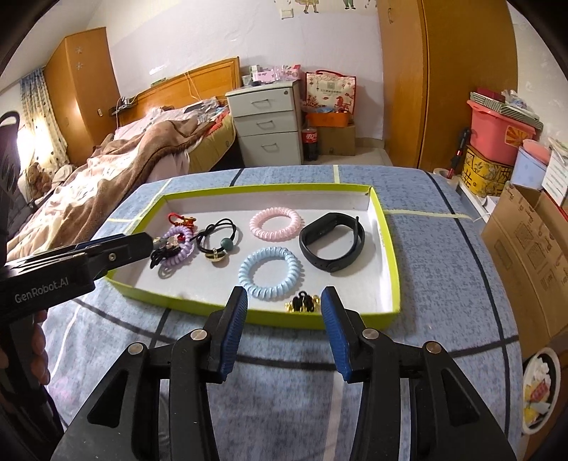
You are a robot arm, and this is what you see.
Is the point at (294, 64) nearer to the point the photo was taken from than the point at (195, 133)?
No.
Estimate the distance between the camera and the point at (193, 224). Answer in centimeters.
26.4 centimetres.
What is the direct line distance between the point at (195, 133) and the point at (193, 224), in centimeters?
96.4 centimetres.
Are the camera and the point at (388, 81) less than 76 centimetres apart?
No.
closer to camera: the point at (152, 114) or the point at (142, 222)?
The point at (142, 222).
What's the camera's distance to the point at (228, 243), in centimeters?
21.6 centimetres.
